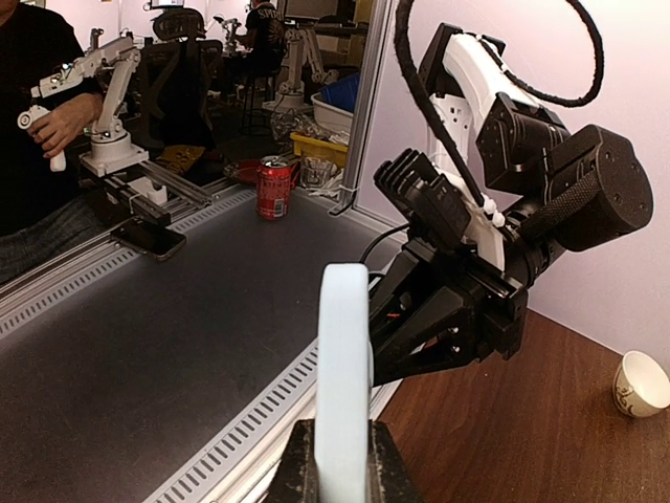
* **farther item, point (455, 262) vs point (96, 147):** Point (96, 147).
* **point (211, 280) distance from viewpoint:** 21 inches.
* **point (415, 182)-point (260, 477) closer to camera:** Point (415, 182).
